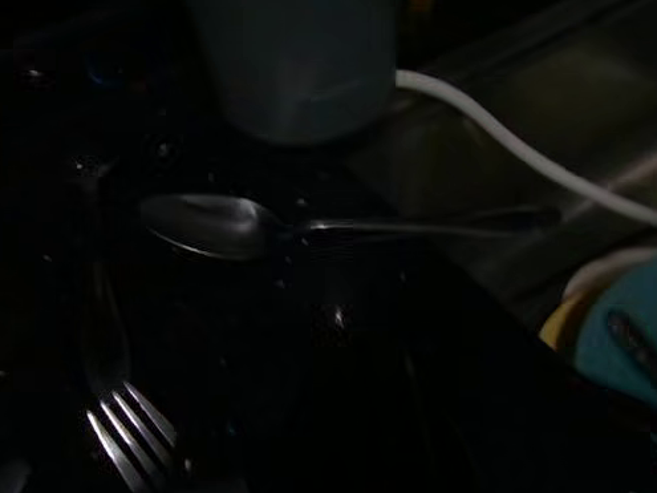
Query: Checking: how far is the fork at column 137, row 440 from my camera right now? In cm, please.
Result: About 19.5 centimeters.
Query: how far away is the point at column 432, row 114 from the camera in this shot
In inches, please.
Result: About 14.1 inches.
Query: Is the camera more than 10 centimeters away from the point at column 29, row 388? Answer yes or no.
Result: Yes.
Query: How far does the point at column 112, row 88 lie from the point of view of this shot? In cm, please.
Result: About 34.2 centimeters.
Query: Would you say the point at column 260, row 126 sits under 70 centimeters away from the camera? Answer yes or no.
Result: Yes.
